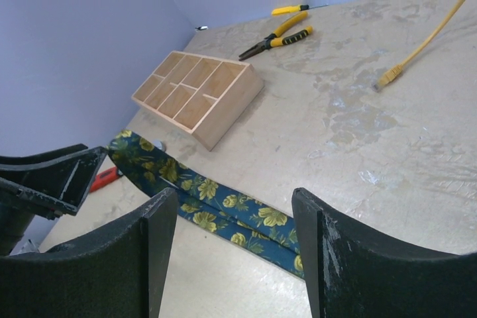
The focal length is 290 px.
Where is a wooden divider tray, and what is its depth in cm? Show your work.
Position in the image: (199, 89)
Opposite edges: (171, 122), (223, 60)
Size in the image = sqrt((223 - 171)^2 + (122 - 60)^2) = 81 px
Real size ≈ 15.4 cm
Distance = focal length * real size / size in the image = 290 * 15.4 / 81 = 55.1 cm
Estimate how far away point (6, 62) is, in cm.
59.8
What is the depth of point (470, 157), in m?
0.284
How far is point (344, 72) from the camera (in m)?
0.437
